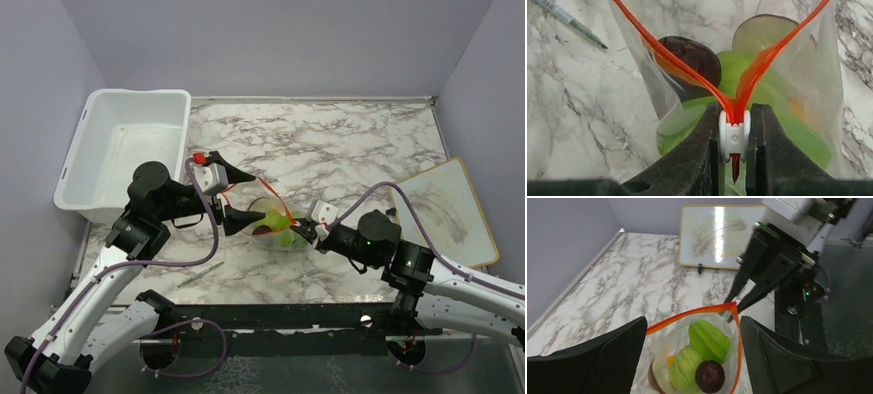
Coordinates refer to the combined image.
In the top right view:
Q: please estimate depth for pixel (872, 78)
1) 43.5 cm 2) 77.0 cm
A: 1) 43.5 cm
Q: Straight-line distance, pixel (684, 168) to pixel (865, 56)?
1) 19.3 cm 2) 42.0 cm
A: 2) 42.0 cm
Q: distance camera pixel (684, 168)
1) 8.6 cm 2) 4.0 cm
A: 1) 8.6 cm
Q: Tell me the distance between the camera and pixel (597, 30).
1) 28.4 cm 2) 59.5 cm 3) 41.1 cm
A: 3) 41.1 cm
